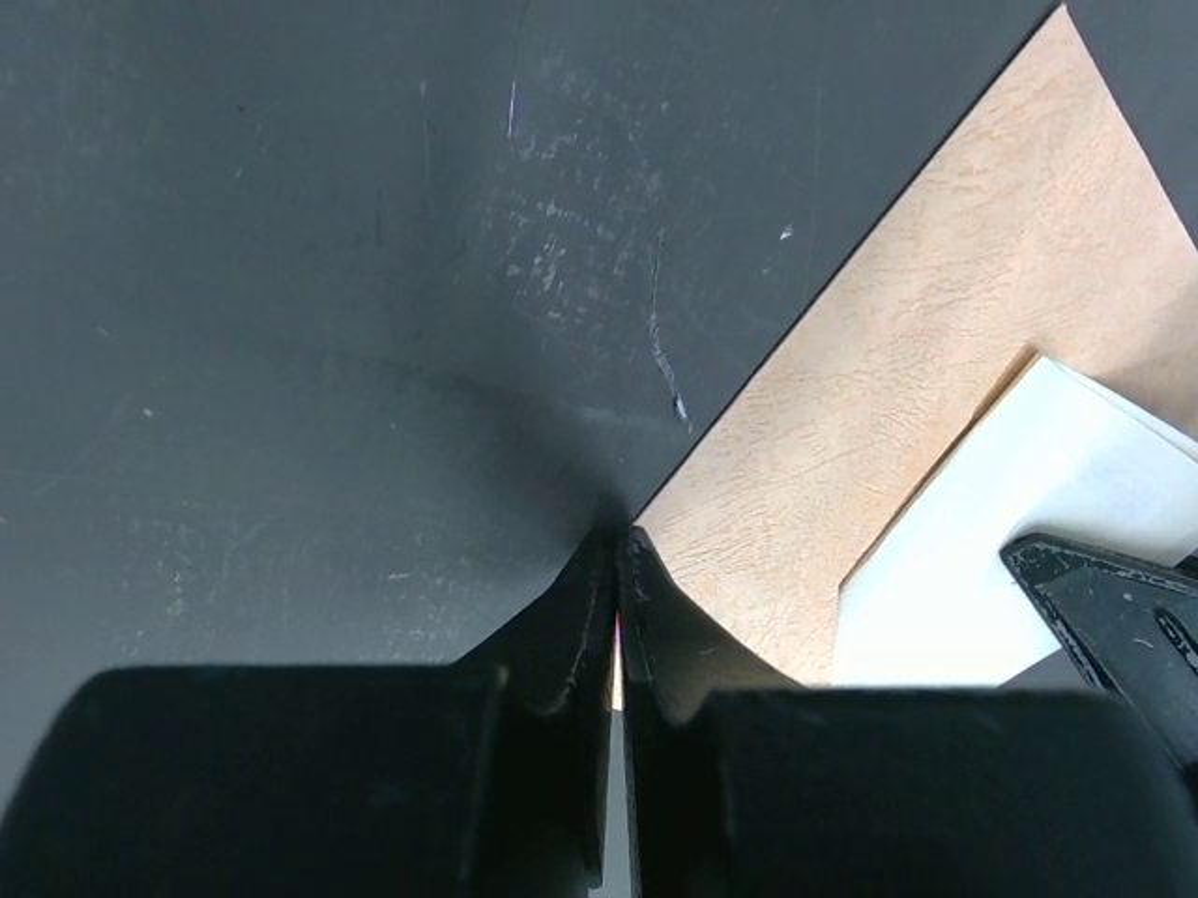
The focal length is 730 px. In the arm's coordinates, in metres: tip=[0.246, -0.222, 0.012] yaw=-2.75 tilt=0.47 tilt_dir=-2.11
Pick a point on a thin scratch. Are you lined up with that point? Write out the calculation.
Thin scratch: at (656, 332)
Spot straight below the gripper: (611, 541)
Offset right in the picture: about 0.009 m
Offset up in the picture: about 0.045 m
Picture right, in the arm's axes = (cos(yaw), sin(yaw)) = (cos(-2.75), sin(-2.75)) = (-0.924, -0.382)
Picture up, in the arm's axes = (-sin(yaw), cos(yaw)) = (0.382, -0.924)
Move = offset right * picture right + offset up * picture up = 0.009 * (-0.924, -0.382) + 0.045 * (0.382, -0.924) = (0.009, -0.045) m
New position = tip + move = (0.246, -0.222) + (0.009, -0.045) = (0.255, -0.267) m
Length of the move = sqrt(0.009^2 + (-0.045)^2) = 0.046 m
Lined up (within 0.02 m)? 0.046 >= 0.02, so no
